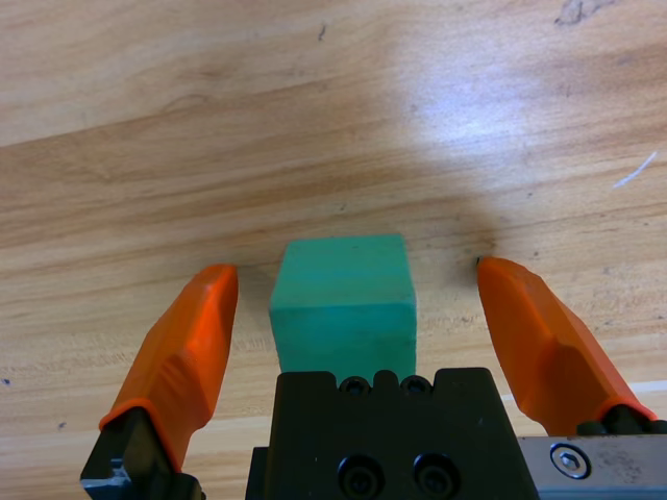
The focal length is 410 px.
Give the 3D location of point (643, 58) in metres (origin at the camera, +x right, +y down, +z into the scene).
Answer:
(0.086, -0.054, 0.113)

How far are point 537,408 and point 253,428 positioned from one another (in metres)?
0.139

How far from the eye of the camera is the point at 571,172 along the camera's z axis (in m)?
0.129

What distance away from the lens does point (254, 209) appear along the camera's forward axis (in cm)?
14.2

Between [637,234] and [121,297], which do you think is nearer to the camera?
[637,234]

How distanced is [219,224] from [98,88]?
0.056 metres

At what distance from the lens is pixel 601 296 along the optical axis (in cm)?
15.1

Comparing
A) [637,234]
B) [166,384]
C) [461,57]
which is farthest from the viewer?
[637,234]

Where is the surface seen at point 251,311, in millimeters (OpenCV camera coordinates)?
(-32, 23, 164)

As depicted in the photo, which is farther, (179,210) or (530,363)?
(179,210)

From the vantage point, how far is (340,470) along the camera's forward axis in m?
0.061

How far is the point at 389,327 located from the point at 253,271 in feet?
0.209

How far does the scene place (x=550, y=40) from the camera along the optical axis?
11.2 cm

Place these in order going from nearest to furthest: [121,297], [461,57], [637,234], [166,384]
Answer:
1. [166,384]
2. [461,57]
3. [637,234]
4. [121,297]

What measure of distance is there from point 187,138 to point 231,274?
0.152ft

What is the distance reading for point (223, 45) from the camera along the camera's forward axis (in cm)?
11.7

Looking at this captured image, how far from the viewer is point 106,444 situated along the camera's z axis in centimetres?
7.6

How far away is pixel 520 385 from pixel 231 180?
4.25 inches

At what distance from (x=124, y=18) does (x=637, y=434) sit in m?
0.159

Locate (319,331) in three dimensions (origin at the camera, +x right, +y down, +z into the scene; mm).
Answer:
(-4, 22, 113)

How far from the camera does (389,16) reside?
11.2 centimetres

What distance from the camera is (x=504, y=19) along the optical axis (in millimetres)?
110

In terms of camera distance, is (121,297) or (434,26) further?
(121,297)
